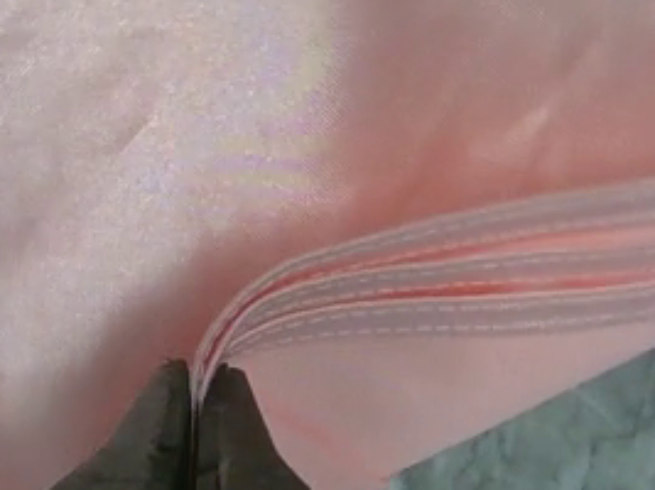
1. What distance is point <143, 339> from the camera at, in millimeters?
165 millimeters
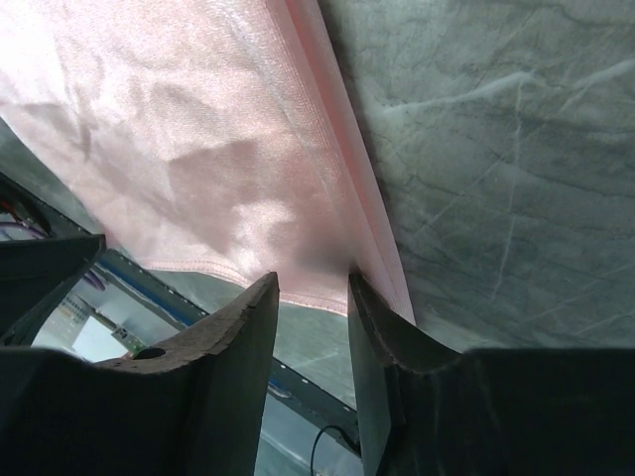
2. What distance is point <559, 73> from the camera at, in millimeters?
66 millimeters
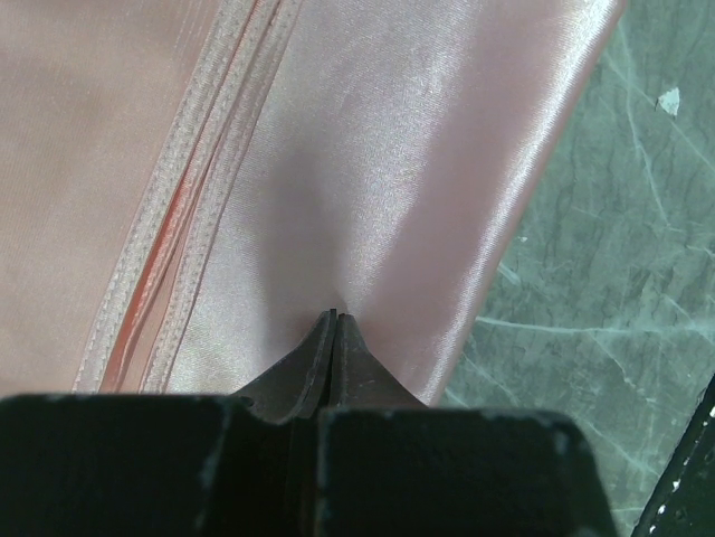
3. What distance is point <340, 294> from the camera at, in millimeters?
148 millimeters
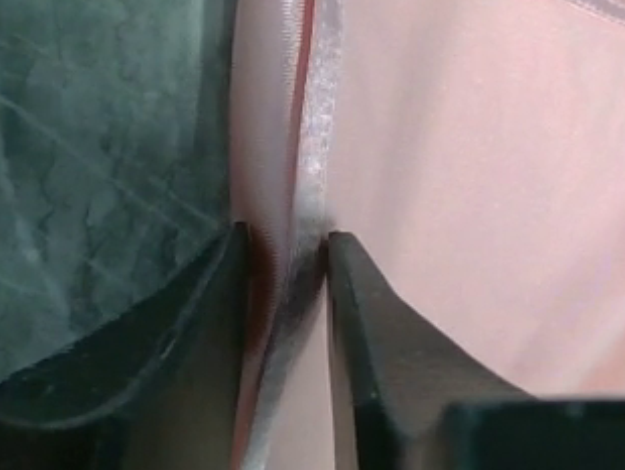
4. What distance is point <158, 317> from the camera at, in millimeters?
100 millimeters
